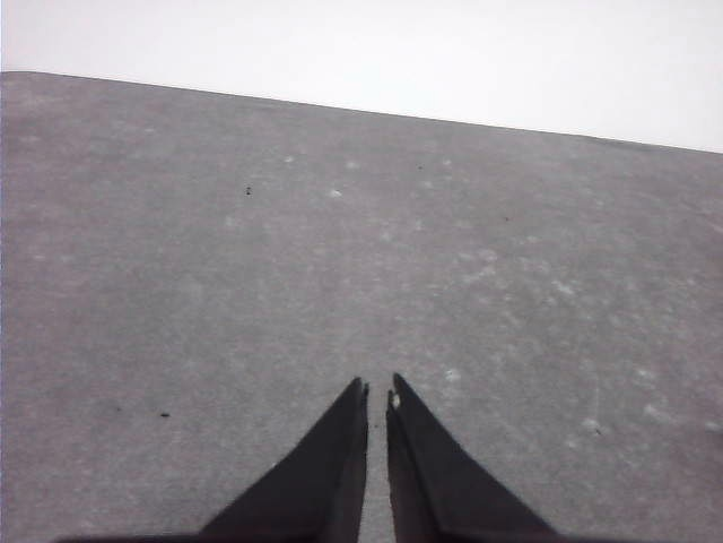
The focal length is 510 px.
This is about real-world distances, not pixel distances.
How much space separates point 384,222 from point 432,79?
1.121ft

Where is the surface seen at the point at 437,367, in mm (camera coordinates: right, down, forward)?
(36, 57, 301)

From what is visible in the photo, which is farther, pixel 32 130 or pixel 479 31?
pixel 479 31

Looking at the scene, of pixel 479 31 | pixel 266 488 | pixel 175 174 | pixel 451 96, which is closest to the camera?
pixel 266 488

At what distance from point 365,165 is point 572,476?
0.381 m

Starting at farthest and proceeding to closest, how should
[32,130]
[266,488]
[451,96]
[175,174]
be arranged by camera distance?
[451,96]
[32,130]
[175,174]
[266,488]

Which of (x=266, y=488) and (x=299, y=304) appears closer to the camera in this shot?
(x=266, y=488)

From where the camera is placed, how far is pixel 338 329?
1.039ft

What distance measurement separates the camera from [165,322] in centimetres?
30.1

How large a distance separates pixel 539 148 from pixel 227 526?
2.235 ft

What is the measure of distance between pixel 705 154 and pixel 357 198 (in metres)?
0.596

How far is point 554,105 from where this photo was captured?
0.734m

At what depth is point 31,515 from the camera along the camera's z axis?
7.78 inches

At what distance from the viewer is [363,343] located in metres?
0.310

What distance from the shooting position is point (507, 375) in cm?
30.5

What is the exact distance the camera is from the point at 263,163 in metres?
0.516

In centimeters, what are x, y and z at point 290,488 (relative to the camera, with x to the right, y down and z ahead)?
(-1.3, 3.3, 7.9)

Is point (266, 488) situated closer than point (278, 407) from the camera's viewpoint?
Yes

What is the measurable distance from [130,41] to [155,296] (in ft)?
1.574

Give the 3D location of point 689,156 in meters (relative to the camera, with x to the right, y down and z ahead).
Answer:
(0.453, -0.165, 0.746)

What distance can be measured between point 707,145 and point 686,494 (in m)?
0.708

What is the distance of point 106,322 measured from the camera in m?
0.293

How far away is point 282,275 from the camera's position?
35.7 cm
